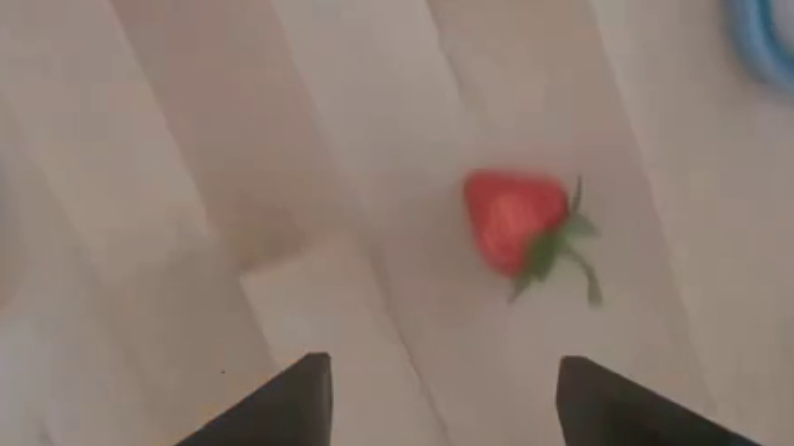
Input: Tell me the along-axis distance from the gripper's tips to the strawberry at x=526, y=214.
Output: 0.072 meters
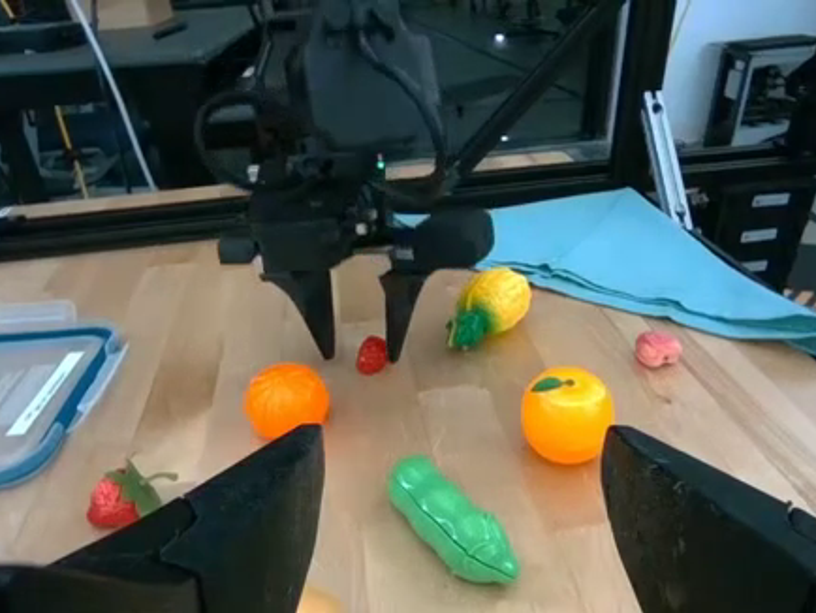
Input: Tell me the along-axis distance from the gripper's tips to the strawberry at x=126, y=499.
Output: 0.177 meters
